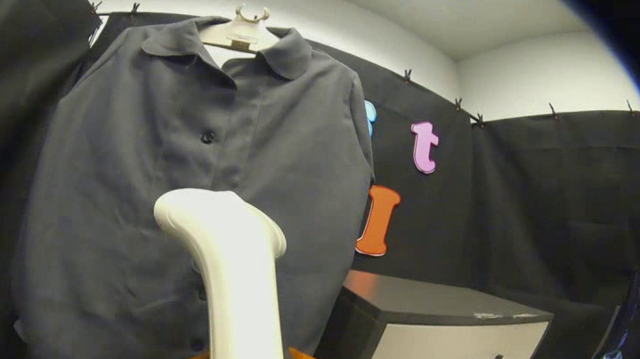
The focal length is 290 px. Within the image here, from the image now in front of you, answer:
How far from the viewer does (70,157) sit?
24.2 centimetres

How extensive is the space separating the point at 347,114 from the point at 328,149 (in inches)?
3.46

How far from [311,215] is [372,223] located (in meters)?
0.870

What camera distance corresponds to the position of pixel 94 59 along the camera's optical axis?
86.2 centimetres

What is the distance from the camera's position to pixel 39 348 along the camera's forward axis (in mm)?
156

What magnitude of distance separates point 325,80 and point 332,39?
1.842 metres

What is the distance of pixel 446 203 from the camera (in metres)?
1.365

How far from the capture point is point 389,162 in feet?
4.101

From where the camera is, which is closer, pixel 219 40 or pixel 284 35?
pixel 219 40

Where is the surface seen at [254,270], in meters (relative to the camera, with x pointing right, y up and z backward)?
(-0.030, -0.049, -0.129)

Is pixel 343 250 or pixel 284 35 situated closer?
pixel 343 250

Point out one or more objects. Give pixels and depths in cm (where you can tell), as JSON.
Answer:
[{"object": "shirt", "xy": [118, 176], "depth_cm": 27.1}, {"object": "cabinet", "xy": [440, 338], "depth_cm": 33.0}, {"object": "pale hanger", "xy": [241, 32]}, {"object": "steamer", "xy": [238, 331], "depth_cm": 10.1}]

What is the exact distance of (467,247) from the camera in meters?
1.391

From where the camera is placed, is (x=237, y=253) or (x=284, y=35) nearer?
(x=237, y=253)

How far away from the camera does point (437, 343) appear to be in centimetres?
32.7

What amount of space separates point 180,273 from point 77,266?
12.0 cm

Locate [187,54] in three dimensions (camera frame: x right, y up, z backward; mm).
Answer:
(-164, 209, -340)

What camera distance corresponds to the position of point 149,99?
313mm
